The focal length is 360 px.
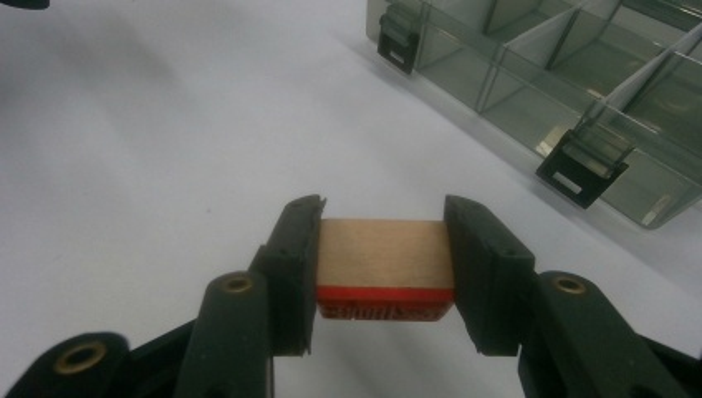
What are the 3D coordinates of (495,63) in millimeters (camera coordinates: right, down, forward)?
(68, -63, 167)

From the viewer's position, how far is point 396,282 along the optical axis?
8.6 cm

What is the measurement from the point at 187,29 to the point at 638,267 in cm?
29.2

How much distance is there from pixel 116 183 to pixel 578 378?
192 millimetres

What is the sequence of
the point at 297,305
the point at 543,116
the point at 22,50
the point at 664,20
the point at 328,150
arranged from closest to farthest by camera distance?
1. the point at 297,305
2. the point at 543,116
3. the point at 328,150
4. the point at 664,20
5. the point at 22,50

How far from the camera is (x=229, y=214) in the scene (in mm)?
163

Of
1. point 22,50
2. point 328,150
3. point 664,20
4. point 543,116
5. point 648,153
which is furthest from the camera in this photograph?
point 22,50

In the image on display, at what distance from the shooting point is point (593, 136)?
0.472 feet

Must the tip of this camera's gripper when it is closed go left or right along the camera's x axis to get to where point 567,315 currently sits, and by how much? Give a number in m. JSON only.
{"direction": "right", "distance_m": 0.026}

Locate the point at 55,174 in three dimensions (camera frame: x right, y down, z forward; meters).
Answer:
(-0.144, -0.012, 0.175)

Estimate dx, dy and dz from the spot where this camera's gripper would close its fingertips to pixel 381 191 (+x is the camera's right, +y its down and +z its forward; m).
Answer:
(0.006, -0.010, 0.059)

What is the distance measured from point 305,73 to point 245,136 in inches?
2.37

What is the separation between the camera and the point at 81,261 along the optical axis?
0.150 metres

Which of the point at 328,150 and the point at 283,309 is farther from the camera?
the point at 328,150

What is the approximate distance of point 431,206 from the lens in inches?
6.58

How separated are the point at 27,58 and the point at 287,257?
0.264 meters

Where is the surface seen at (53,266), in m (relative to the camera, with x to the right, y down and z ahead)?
(-0.123, 0.028, 0.148)

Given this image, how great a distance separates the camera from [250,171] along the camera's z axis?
0.177 meters

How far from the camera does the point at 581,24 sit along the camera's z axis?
0.191 m

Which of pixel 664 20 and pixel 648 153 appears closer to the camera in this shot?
pixel 648 153

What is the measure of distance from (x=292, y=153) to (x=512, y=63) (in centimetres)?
11.1

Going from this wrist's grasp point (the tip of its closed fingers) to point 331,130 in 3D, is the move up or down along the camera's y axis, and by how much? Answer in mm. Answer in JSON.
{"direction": "up", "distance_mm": 44}

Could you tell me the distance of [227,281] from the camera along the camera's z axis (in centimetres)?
6.8

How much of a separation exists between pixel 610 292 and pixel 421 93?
13.6cm

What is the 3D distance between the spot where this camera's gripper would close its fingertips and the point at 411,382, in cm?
6.1

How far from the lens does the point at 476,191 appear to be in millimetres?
172

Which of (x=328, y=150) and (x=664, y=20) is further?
(x=664, y=20)
